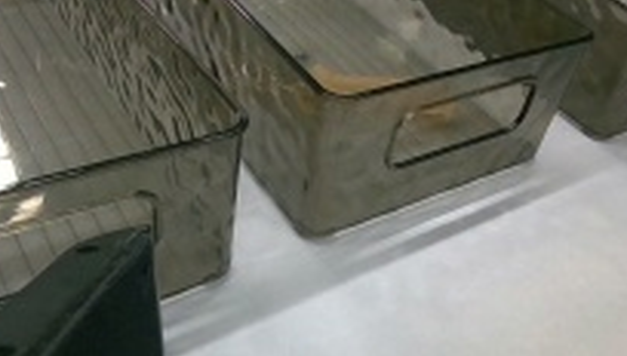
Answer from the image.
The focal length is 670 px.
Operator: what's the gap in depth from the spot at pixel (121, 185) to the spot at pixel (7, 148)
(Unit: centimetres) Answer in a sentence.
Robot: Compared with the spot at pixel (121, 185), the spot at pixel (7, 148) is farther from the lens by 10.1 cm.
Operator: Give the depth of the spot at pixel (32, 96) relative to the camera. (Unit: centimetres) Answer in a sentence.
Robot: In camera coordinates, the spot at pixel (32, 96) has a depth of 33.8 cm.
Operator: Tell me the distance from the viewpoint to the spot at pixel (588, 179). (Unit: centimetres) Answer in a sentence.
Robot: The estimated depth of the spot at pixel (588, 179) from the camera is 34.9 cm.
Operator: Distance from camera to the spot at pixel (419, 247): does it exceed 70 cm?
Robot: No
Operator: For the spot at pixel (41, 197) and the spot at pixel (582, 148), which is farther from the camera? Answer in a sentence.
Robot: Between the spot at pixel (41, 197) and the spot at pixel (582, 148), the greater distance from the camera belongs to the spot at pixel (582, 148).
